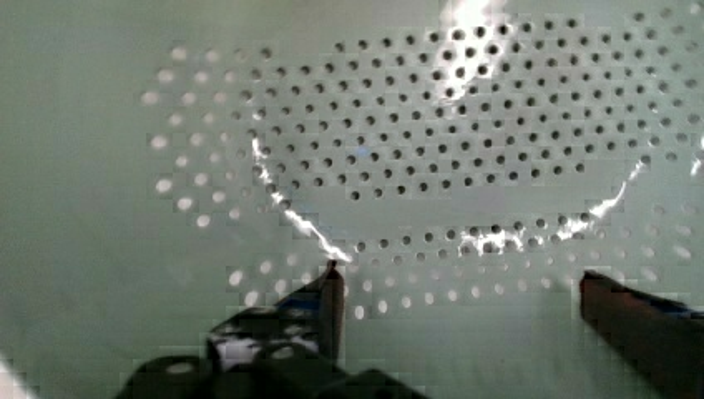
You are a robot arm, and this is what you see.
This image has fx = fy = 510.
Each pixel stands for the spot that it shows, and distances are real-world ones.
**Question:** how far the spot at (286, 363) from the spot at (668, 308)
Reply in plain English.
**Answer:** Roughly 9.8 cm.

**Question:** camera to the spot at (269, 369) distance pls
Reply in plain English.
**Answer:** 9.9 cm or so.

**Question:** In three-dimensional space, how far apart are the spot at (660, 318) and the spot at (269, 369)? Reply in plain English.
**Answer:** 9.8 cm or so.

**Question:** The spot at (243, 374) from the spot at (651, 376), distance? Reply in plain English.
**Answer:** The distance is about 10.3 cm.

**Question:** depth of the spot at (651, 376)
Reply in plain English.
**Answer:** Looks like 13.3 cm.

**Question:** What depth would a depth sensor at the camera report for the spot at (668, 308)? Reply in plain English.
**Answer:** The camera is 13.1 cm from the spot at (668, 308).

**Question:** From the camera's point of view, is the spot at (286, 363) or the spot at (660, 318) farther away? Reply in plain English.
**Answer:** The spot at (660, 318) lies farther out.

